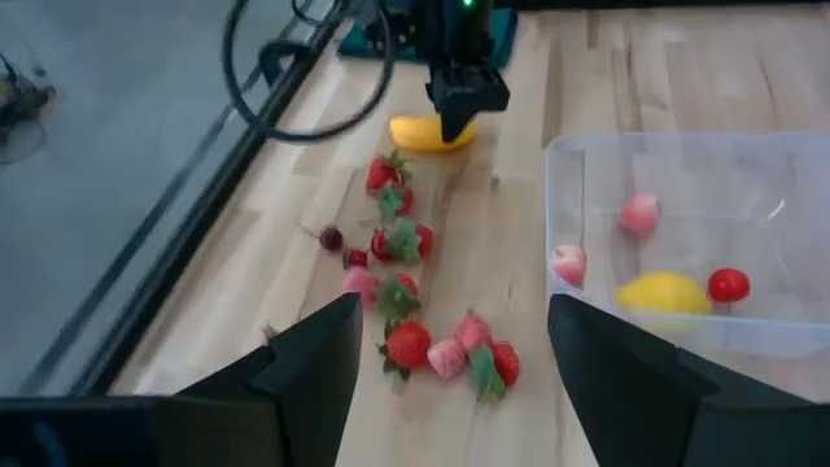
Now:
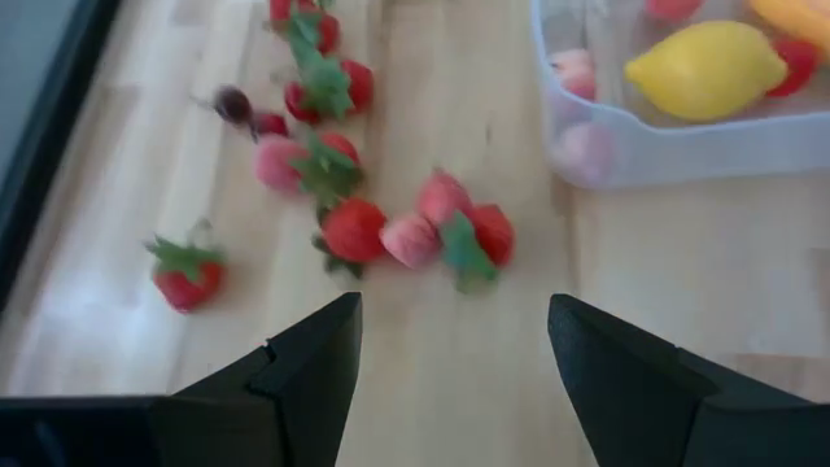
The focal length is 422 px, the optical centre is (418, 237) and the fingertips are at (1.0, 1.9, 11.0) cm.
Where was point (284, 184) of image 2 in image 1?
[365, 304]
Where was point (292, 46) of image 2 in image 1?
[380, 206]
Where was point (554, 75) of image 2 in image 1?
[556, 262]
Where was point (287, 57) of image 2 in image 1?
[374, 210]
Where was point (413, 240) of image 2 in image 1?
[449, 358]
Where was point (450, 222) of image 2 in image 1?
[477, 350]
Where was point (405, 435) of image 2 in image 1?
out of view
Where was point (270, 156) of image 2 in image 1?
[357, 282]
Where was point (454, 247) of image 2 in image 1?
[478, 368]
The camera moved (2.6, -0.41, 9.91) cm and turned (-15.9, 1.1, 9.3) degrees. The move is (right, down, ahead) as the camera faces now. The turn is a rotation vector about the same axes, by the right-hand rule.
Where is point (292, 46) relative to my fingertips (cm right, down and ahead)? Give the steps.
Same point in image 1: (380, 206)
Lens distortion: small
Without the rotation = (380, 206) rotated by (15.9, -1.1, -9.3) degrees = (355, 91)
Parallax in x = 355 − 292 = 63 px
Pixels from centre = 355 − 418 = -63 px
Depth = (focal length × move right − pixels from centre × move ahead) / parallax = (422 × 2.6 − (-63) × 9.91) / 63 = (1097.2 − (-624.33)) / 63 = 1721.53 / 63 = 27.3 cm
Right of the camera ≈ -8.2 cm
Down from the camera ≈ -12.5 cm
Offset = (right, down, depth) − fingertips = (-8.2, -12.5, 27.3) − (1.0, 1.9, 11.0) = (-9.2, -14.4, 16.3) cm
Is that point where the fingertips would close? no
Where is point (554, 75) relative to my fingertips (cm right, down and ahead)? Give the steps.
Same point in image 1: (556, 262)
Lens distortion: small
Without the rotation = (556, 262) rotated by (15.9, -1.1, -9.3) degrees = (544, 121)
Parallax in y = 121 − 75 = 46 px
Pixels from centre = 121 − 237 = -116 px
Depth = (focal length × move down − pixels from centre × move ahead) / parallax = (422 × (-0.41) − (-116) × 9.91) / 46 = (-173.02 − (-1149.56)) / 46 = 976.54 / 46 = 21.2 cm
Right of the camera = (x − centre x) × depth / focal length = (554 − 418) × 21.2 / 422 = 6.8 cm
Down from the camera = (y − centre y) × depth / focal length = (75 − 237) × 21.2 / 422 = -8.1 cm
Offset = (right, down, depth) − fingertips = (6.8, -8.1, 21.2) − (1.0, 1.9, 11.0) = (5.8, -10.0, 10.2) cm
Is that point where the fingertips would close? no
